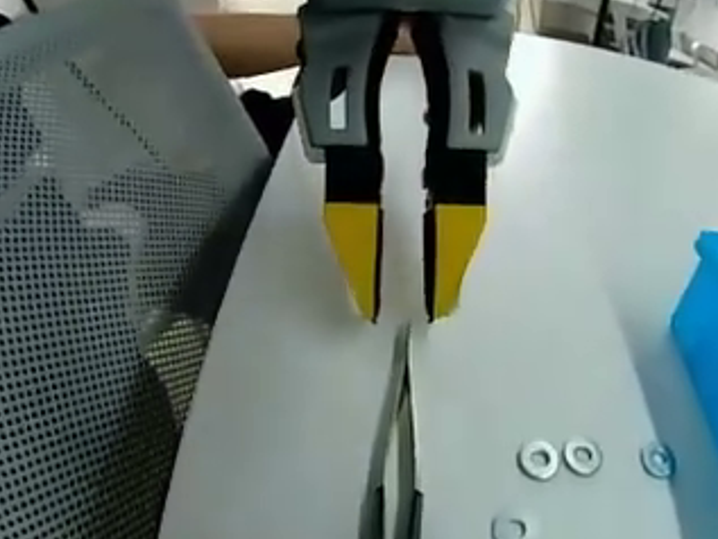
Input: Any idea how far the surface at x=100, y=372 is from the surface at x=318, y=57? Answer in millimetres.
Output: 155 millimetres.
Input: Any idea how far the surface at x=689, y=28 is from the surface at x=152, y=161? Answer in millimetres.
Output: 3672 millimetres.
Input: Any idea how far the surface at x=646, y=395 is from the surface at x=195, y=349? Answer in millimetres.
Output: 216 millimetres.
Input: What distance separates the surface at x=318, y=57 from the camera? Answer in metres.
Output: 0.176 metres.
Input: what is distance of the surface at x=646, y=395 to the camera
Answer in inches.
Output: 6.7 inches.
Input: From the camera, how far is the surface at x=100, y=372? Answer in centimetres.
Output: 17.8 centimetres.
